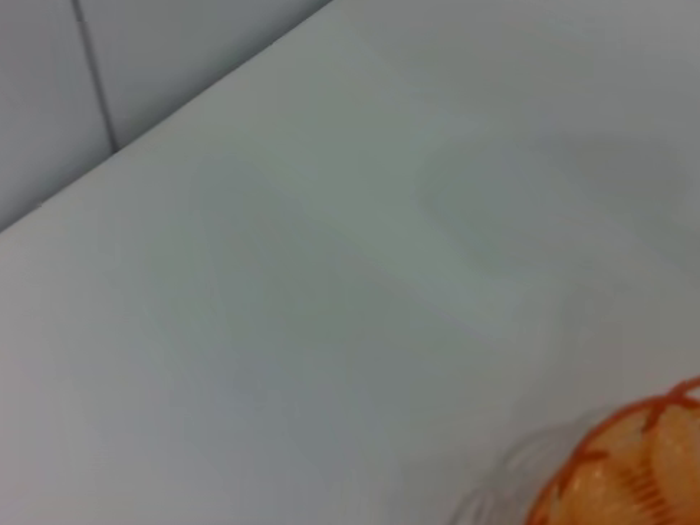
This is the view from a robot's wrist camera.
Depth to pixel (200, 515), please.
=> approx. 0.261 meters
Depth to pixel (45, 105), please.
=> approx. 0.304 meters
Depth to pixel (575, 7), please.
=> approx. 0.385 meters
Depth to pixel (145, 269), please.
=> approx. 0.305 meters
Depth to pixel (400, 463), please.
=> approx. 0.273 meters
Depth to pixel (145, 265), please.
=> approx. 0.306 meters
